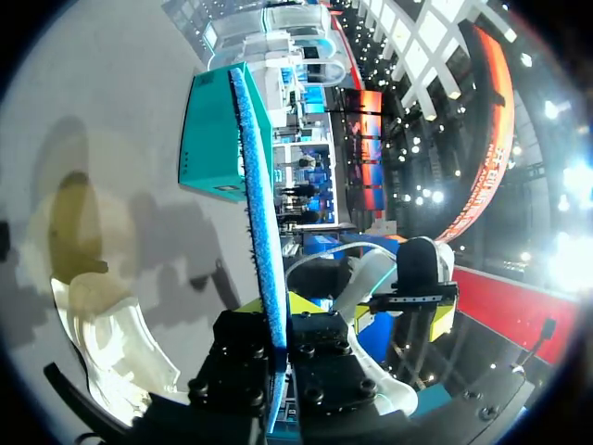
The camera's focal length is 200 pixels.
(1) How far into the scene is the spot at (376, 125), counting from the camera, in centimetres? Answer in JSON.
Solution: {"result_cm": 597.1}
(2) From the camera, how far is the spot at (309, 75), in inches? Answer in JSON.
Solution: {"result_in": 186.3}
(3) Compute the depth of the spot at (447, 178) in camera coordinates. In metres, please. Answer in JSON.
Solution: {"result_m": 3.703}
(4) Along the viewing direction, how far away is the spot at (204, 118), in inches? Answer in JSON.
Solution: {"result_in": 13.8}
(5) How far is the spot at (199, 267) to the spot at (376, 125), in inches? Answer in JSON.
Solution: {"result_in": 291.0}
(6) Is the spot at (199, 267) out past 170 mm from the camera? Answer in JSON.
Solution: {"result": true}
